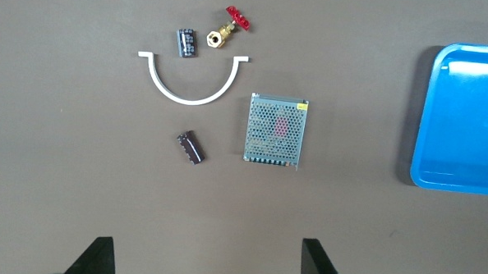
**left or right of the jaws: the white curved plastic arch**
right

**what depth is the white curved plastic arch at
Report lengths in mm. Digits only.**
563

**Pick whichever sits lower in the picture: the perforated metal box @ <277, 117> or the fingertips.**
the fingertips

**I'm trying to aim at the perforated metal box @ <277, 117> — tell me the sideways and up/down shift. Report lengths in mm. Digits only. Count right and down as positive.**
(+98, -58)

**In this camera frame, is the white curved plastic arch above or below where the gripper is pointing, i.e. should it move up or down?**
up

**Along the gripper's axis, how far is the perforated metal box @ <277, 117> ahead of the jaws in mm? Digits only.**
411

